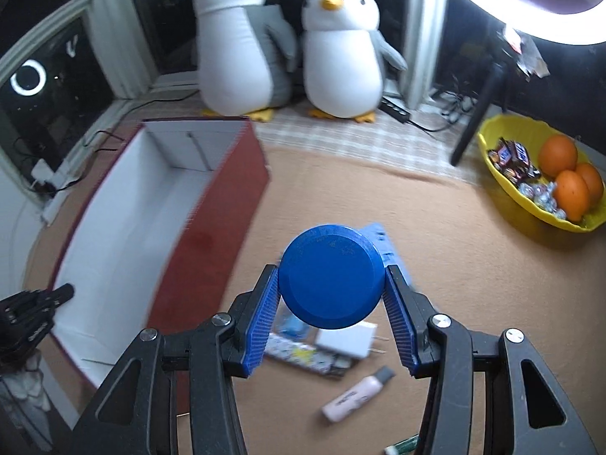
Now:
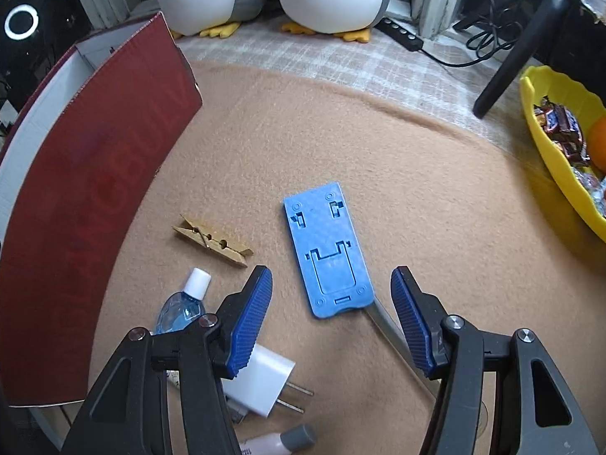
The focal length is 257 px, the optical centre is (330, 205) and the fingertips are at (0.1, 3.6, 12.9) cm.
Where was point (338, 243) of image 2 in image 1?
[386, 254]
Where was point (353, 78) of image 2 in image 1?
[370, 153]
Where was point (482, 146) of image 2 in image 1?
[458, 185]
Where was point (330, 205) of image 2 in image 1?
[377, 235]
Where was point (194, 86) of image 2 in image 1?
[267, 167]
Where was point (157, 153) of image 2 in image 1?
[250, 215]
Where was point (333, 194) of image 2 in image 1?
[377, 228]
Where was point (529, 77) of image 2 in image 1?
[482, 131]
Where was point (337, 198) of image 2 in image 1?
[380, 230]
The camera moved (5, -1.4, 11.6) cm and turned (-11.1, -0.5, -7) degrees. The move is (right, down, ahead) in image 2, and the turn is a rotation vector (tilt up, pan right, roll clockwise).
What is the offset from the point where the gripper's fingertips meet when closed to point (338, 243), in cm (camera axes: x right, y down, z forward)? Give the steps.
Match in image 1: (386, 254)
Lens distortion: small
Corrected for the turn = (386, 254) rotated by (11.1, 0.5, 7) degrees = (384, 210)
Disparity in x = 384 - 338 = 46 px
Pixels from centre = 384 - 330 = 54 px
Depth = (focal length * move right - pixels from centre * move ahead) / disparity = (257 * 5 - 54 * 11.6) / 46 = (1285 - 626.4) / 46 = 658.6 / 46 = 14.3 cm
Right of the camera = (x - centre x) * depth / focal length = (338 - 330) * 14.3 / 257 = 0.4 cm
Down from the camera = (y - centre y) * depth / focal length = (243 - 205) * 14.3 / 257 = 2.1 cm
Offset = (right, down, depth) - fingertips = (0.4, 2.1, 14.3) - (0.1, 3.6, 12.9) = (0.3, -1.5, 1.4) cm
Between the fingers? no
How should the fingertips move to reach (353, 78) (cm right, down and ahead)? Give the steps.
Match in image 1: (370, 153)
Lens distortion: small
Corrected for the turn = (370, 153) rotated by (11.1, 0.5, 7) degrees = (384, 104)
Disparity in x = 384 - 353 = 31 px
Pixels from centre = 384 - 330 = 54 px
Depth = (focal length * move right - pixels from centre * move ahead) / disparity = (257 * 5 - 54 * 11.6) / 31 = (1285 - 626.4) / 31 = 658.6 / 31 = 21.2 cm
Right of the camera: about 2.1 cm
Down from the camera: about -11.5 cm
Offset = (right, down, depth) - fingertips = (2.1, -11.5, 21.2) - (0.1, 3.6, 12.9) = (2.0, -15.1, 8.3) cm
Between the fingers? no
